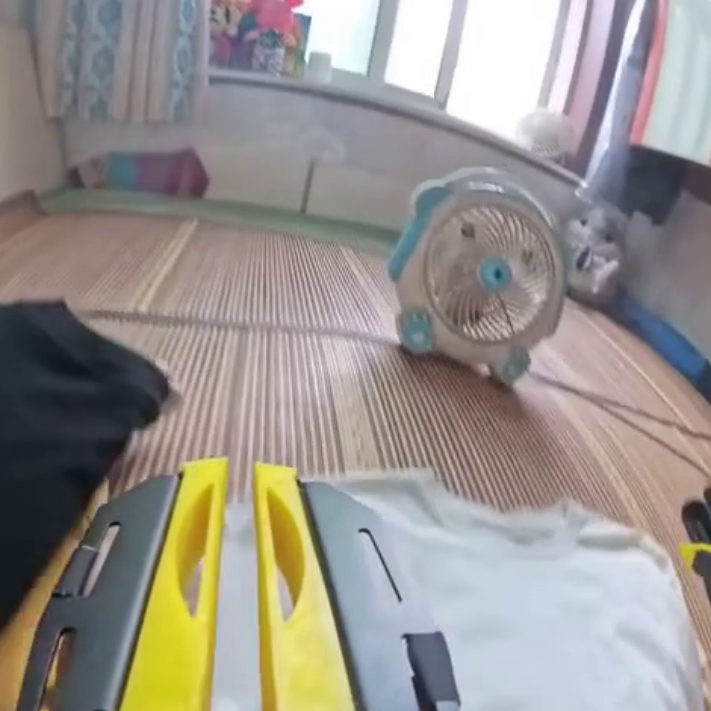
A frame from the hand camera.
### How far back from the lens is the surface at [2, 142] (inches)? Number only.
40.1

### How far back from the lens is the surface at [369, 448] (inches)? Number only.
20.9

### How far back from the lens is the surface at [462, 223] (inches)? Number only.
30.5

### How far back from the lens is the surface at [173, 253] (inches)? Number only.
40.5

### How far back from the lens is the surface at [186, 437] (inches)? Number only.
17.8

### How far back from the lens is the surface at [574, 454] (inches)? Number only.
27.6

